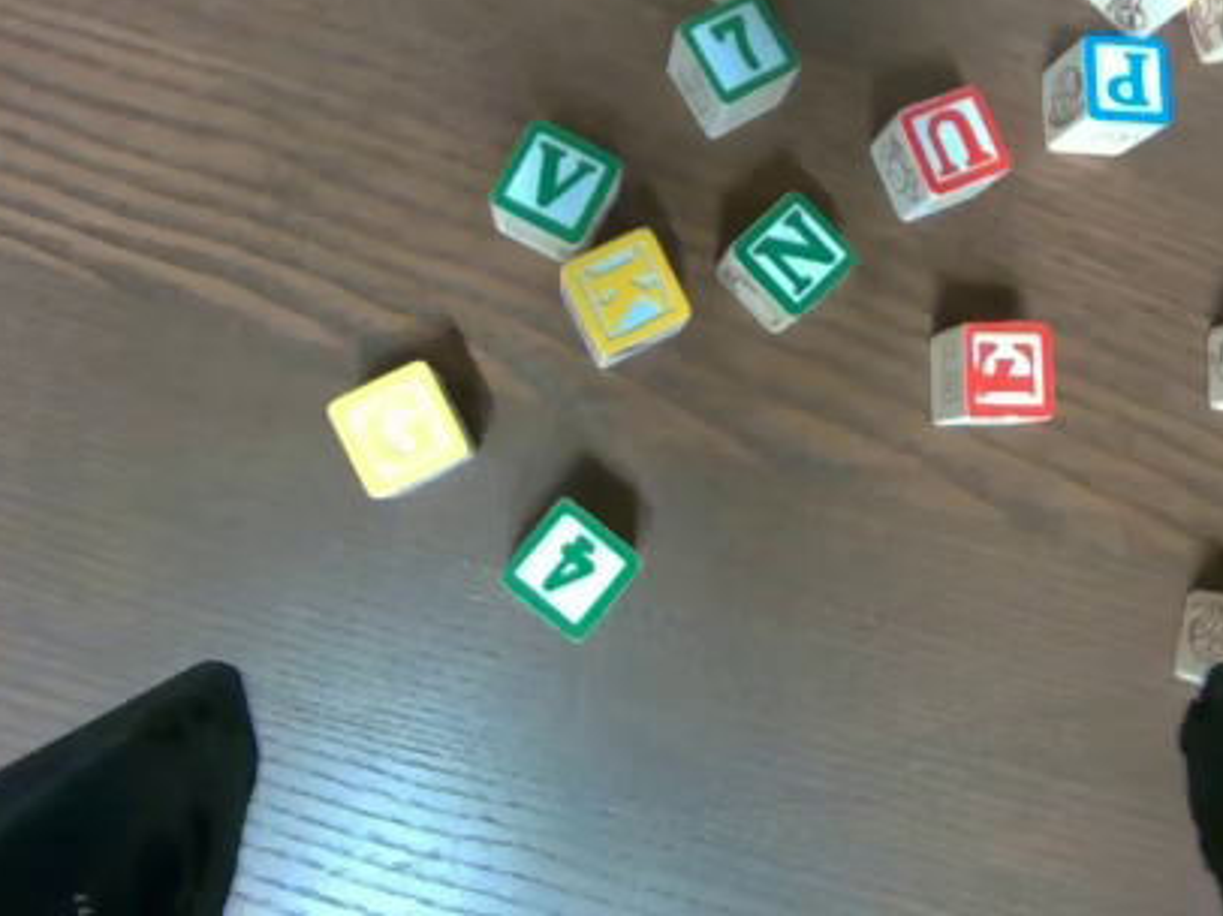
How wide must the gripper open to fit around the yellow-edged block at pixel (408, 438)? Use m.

0.031 m, roughly.

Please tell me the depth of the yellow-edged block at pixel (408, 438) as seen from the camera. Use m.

Roughly 0.276 m.

